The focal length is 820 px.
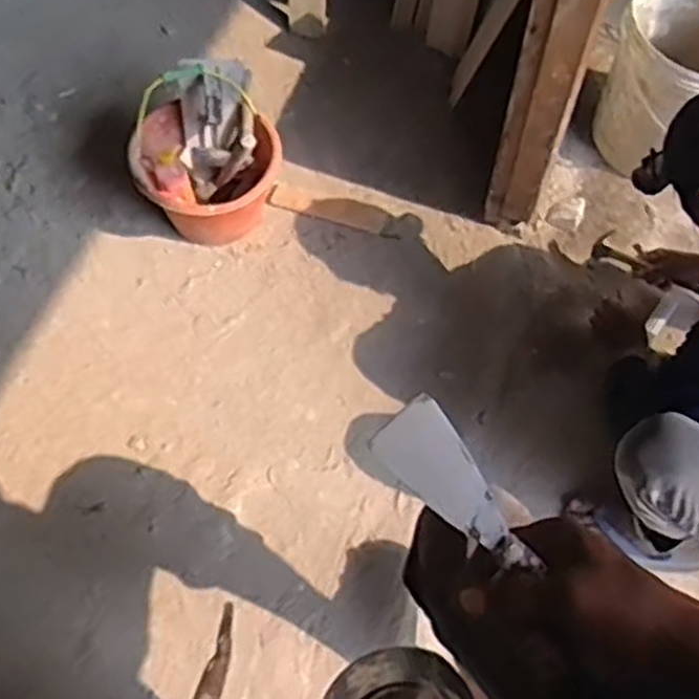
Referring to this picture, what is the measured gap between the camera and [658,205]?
176.1 cm

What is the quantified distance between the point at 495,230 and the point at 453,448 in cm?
130.3

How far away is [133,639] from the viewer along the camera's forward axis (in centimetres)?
144.3

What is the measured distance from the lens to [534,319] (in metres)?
1.693

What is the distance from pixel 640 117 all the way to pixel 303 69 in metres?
0.795

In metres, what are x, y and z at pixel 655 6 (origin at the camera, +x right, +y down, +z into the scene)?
(0.655, -0.736, 1.648)

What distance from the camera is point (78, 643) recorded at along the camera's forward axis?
1.437 m

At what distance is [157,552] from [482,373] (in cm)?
67.8

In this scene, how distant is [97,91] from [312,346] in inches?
31.99

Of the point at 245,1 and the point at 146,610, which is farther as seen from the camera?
the point at 245,1

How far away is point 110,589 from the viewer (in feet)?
4.818

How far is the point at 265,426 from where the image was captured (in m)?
1.576

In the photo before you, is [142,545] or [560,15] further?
[142,545]

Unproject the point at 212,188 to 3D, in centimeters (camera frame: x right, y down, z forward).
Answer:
(-27.9, -33.4, 170.3)

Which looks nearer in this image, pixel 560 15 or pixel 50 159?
pixel 560 15

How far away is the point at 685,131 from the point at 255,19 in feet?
4.167

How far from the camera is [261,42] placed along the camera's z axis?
77.48 inches

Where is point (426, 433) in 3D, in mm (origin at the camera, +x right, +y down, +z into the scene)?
(46, 49, 492)

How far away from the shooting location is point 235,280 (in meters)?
1.693

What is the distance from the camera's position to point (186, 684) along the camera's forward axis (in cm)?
141.0

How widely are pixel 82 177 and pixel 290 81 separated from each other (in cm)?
51.8

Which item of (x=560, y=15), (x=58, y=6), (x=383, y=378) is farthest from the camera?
(x=58, y=6)

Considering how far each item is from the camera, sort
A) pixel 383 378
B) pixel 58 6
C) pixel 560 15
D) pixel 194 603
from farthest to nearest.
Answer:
1. pixel 58 6
2. pixel 383 378
3. pixel 194 603
4. pixel 560 15
